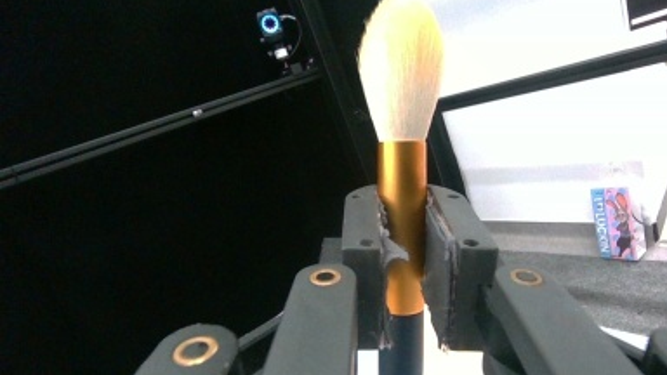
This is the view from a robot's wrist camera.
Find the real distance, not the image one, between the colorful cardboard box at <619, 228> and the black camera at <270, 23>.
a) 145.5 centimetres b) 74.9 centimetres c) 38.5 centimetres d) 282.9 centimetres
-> a
